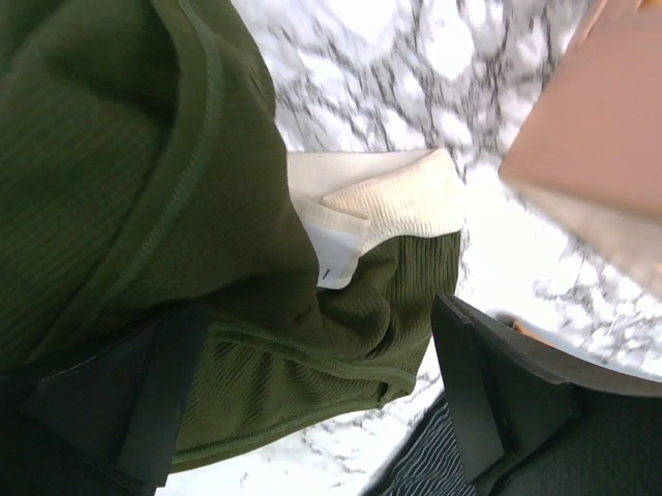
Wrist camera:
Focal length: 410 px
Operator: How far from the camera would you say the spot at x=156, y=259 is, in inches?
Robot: Roughly 4.0 inches
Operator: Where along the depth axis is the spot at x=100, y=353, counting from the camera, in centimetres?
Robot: Roughly 8.7 centimetres
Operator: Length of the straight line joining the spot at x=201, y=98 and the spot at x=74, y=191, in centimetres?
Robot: Roughly 3.6 centimetres
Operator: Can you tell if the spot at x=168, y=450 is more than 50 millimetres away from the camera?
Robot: Yes
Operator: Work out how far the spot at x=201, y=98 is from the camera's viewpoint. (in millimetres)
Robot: Roughly 96 millimetres
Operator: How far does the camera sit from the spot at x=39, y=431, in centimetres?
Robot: Roughly 6.5 centimetres
